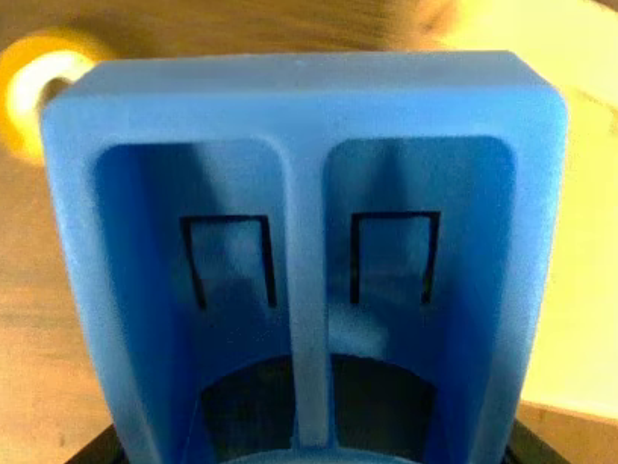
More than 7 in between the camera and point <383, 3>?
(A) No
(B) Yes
(B) Yes

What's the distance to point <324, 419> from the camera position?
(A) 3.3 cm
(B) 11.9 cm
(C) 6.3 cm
(C) 6.3 cm

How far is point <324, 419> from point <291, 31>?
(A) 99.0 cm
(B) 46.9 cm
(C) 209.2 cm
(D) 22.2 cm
(D) 22.2 cm

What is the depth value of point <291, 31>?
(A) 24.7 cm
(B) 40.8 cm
(A) 24.7 cm

